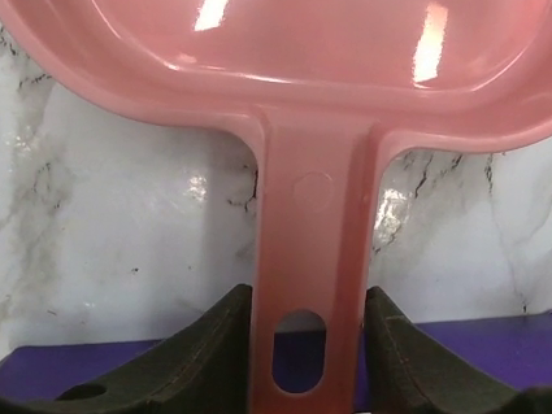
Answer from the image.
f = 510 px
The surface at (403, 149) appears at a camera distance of 10.6 centimetres.
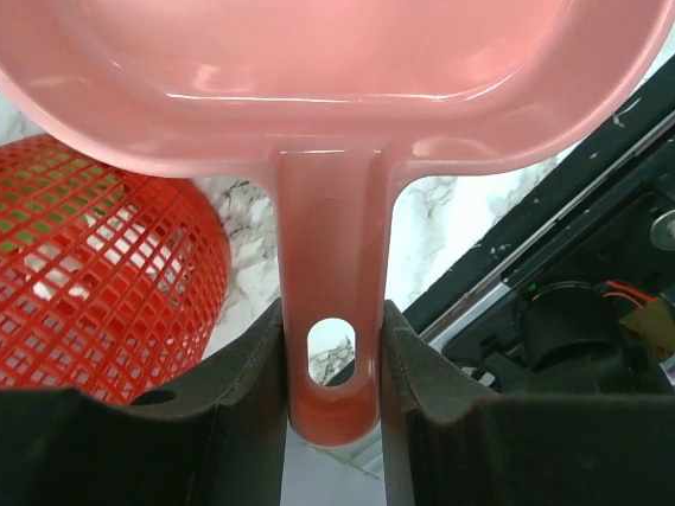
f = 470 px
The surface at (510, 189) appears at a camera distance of 28.6 centimetres.
